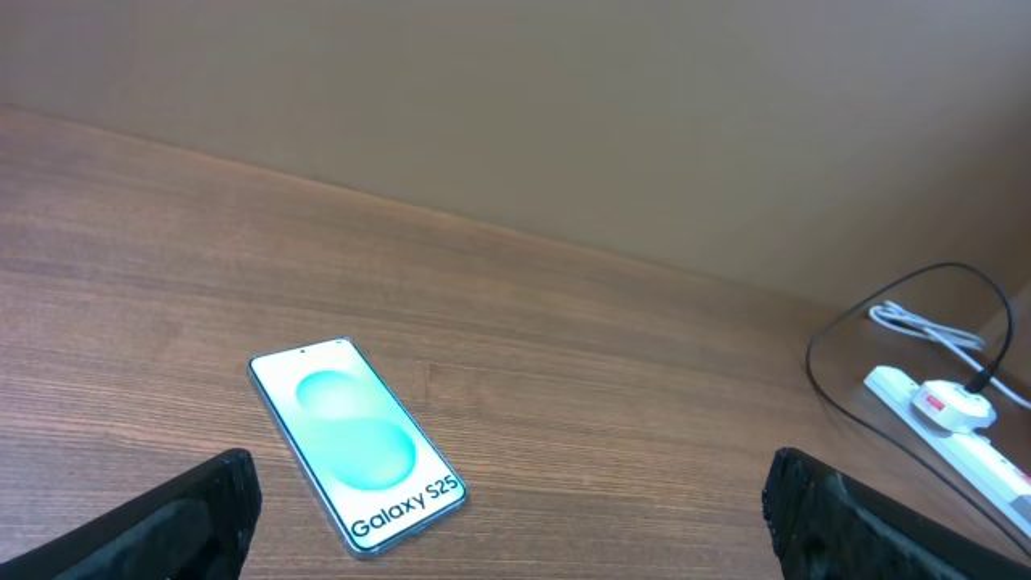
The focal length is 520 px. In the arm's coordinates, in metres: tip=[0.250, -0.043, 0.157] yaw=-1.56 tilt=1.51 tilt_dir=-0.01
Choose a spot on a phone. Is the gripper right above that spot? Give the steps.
Phone: at (389, 484)
Spot straight below the gripper: below the picture
Offset right in the picture ~ -0.014 m
Offset up in the picture ~ 0.124 m
Picture right, in the arm's axes = (cos(yaw), sin(yaw)) = (cos(-1.56), sin(-1.56)) = (0.011, -1.000)
Picture up, in the arm's axes = (-sin(yaw), cos(yaw)) = (1.000, 0.011)
Move = offset right * picture right + offset up * picture up = -0.014 * (0.011, -1.000) + 0.124 * (1.000, 0.011) = (0.124, 0.015) m
Goal = tip + move = (0.250, -0.043) + (0.124, 0.015) = (0.374, -0.028) m
Distance to move = sqrt(0.124**2 + 0.015**2) = 0.125 m
Lined up (within 0.02 m)? 0.125 >= 0.02, so no
